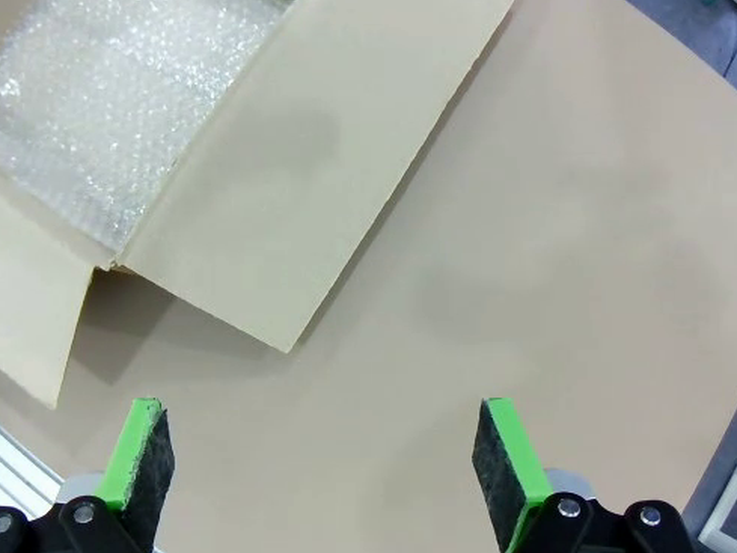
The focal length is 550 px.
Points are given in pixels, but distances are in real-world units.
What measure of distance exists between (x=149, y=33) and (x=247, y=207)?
0.197 meters

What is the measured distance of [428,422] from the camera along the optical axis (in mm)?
373

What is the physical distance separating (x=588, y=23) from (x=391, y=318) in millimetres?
300

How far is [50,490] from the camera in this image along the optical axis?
0.493 m

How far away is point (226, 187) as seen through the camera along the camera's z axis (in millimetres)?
297

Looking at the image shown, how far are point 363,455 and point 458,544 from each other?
0.331 ft

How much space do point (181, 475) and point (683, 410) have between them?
0.392 m

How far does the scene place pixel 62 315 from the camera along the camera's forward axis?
0.281 metres

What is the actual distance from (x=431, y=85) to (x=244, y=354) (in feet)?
0.737

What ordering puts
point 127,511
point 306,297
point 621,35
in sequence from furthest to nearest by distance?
point 621,35 → point 306,297 → point 127,511

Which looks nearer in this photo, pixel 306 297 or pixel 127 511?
pixel 127 511

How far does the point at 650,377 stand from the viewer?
0.383 m

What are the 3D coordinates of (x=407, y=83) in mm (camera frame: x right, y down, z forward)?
(26, -126, 341)

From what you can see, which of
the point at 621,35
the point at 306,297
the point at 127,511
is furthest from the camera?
the point at 621,35

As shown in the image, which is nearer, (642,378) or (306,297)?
(306,297)

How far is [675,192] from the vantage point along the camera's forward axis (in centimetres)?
39.7

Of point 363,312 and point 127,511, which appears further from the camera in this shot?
point 363,312

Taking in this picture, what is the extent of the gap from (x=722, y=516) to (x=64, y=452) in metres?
1.536

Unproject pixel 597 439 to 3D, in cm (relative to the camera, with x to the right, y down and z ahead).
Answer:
(17.4, 12.3, 37.8)

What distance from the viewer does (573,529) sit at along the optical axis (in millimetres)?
85

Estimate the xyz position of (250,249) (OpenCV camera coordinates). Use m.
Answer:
(-0.069, -0.016, 0.315)

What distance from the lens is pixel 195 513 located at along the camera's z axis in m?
0.361

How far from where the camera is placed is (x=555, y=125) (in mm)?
395
